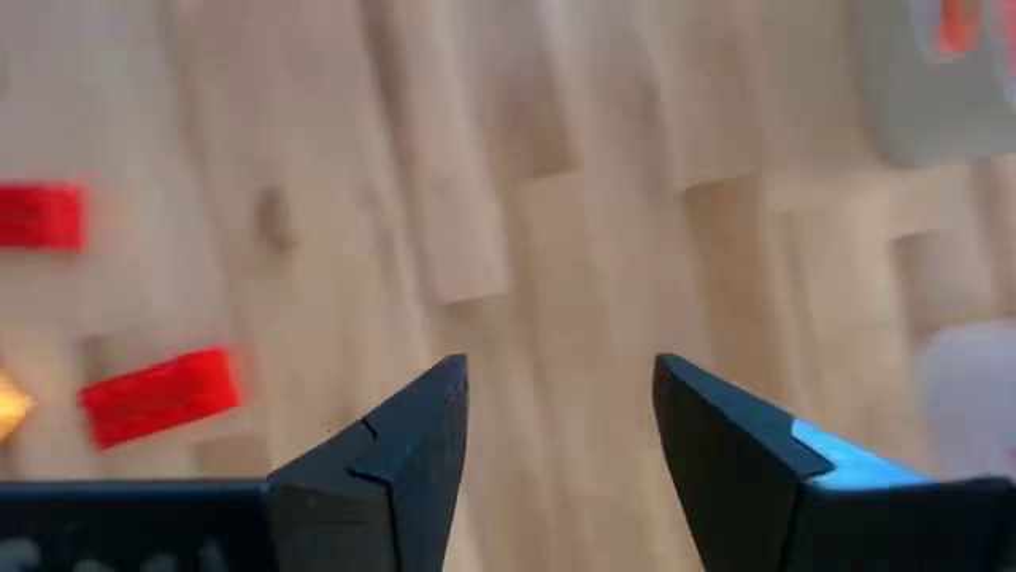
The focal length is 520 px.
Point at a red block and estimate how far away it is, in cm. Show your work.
Location: (150, 399)
Edges: (150, 367), (169, 428)
Apparent size = √((169 - 150)² + (428 - 367)²) = 64 px
Physical size ≈ 2.9 cm
Depth = focal length · physical size / apparent size = 520 · 2.9 / 64 = 23.6 cm
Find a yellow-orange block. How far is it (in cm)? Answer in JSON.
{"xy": [16, 402], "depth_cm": 25.3}
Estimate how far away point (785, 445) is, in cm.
6.7
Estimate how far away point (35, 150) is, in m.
0.253
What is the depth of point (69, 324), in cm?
25.5
